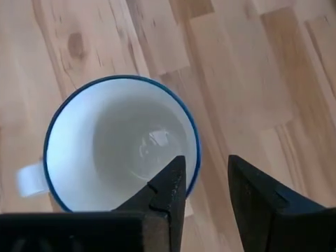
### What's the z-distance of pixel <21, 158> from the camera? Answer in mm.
241 millimetres

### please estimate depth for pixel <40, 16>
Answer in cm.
25.7 centimetres

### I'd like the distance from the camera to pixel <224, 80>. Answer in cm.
23.3 centimetres

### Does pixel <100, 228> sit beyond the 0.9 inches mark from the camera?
yep

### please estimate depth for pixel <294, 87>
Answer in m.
0.226 metres

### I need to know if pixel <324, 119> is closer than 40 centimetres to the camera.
yep

